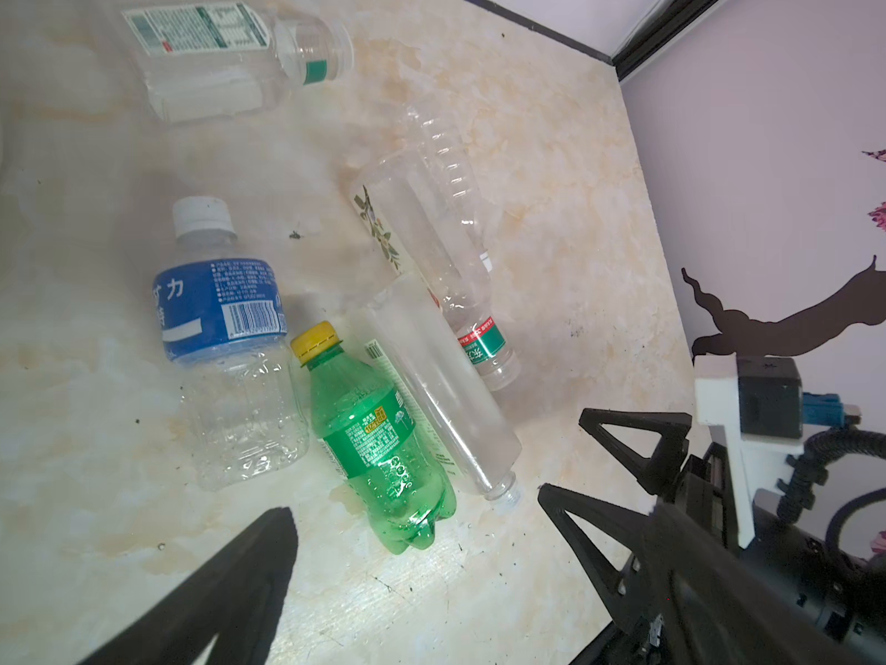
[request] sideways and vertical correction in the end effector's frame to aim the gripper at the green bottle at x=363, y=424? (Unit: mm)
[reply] left by 65 millimeters; down by 79 millimeters
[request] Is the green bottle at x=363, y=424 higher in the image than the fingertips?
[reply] yes
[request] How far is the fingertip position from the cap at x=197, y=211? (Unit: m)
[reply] about 0.236 meters
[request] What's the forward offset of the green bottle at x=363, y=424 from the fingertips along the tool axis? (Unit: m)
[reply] about 0.126 meters
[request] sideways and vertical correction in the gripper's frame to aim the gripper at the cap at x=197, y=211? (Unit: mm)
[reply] left by 161 millimeters; up by 40 millimeters
